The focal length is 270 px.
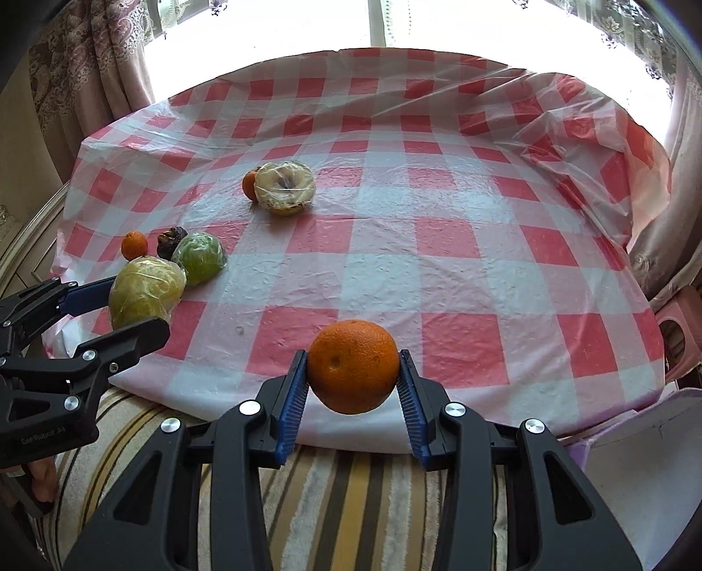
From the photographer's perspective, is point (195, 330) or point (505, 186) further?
point (505, 186)

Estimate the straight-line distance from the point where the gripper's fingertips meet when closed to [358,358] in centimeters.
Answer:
3.1

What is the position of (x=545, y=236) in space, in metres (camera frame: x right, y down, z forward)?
(0.198, -0.056, 0.223)

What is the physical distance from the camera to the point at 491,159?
339mm

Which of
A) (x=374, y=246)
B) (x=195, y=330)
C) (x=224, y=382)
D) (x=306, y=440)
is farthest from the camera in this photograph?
(x=374, y=246)

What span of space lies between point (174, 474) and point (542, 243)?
1.001 ft

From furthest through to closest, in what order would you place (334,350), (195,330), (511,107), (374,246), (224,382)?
(511,107), (374,246), (195,330), (224,382), (334,350)

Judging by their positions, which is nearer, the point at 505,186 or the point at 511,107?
the point at 505,186

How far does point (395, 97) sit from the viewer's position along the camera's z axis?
423mm

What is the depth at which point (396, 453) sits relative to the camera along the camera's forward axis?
129 mm

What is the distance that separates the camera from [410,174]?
30.7 cm

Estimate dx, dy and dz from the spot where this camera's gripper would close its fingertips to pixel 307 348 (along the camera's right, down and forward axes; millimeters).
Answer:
(-30, 1, 43)

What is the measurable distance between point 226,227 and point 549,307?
32.2cm

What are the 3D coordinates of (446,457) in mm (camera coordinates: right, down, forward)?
(26, 47, 62)

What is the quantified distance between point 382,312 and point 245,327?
10.0 centimetres

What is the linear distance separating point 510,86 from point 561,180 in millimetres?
212

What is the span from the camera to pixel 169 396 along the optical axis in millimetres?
146

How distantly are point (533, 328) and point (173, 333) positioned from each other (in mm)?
282

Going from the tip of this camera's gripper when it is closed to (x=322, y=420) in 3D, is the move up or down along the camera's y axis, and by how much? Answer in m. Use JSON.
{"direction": "down", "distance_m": 0.036}

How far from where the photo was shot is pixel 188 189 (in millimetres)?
357

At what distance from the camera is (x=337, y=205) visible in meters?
0.270

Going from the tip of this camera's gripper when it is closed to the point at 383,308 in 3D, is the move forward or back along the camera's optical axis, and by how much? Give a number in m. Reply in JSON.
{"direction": "forward", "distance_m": 0.057}

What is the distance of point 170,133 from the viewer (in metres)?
0.399

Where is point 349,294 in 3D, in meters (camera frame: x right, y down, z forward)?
(-0.002, 0.003, 0.197)

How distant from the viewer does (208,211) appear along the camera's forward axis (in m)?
0.300

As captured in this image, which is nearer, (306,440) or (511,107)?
(306,440)

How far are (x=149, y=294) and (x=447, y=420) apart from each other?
0.478 ft
